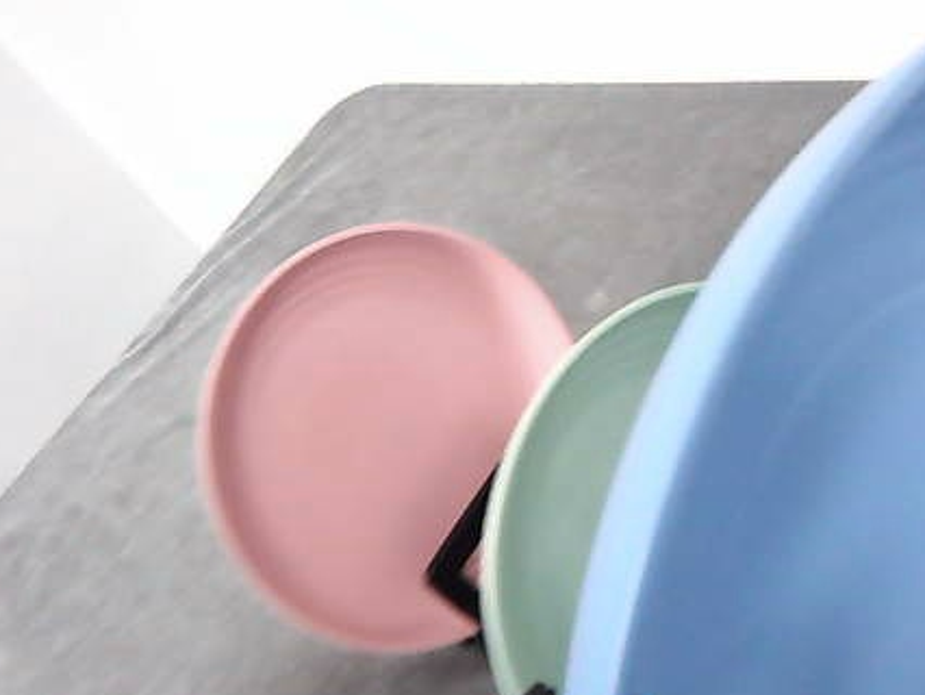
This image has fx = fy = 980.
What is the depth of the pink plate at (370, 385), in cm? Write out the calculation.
Physical size ≈ 18.7 cm
Opposite edges: (300, 622), (432, 227)
Apparent size = √((432 − 300)² + (622 − 227)²) = 416 px
Distance from the camera = focal length × physical size ÷ apparent size = 980 × 18.7 ÷ 416 = 44.1 cm
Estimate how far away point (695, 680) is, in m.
0.14
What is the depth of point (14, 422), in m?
1.44
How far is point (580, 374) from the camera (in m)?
0.32
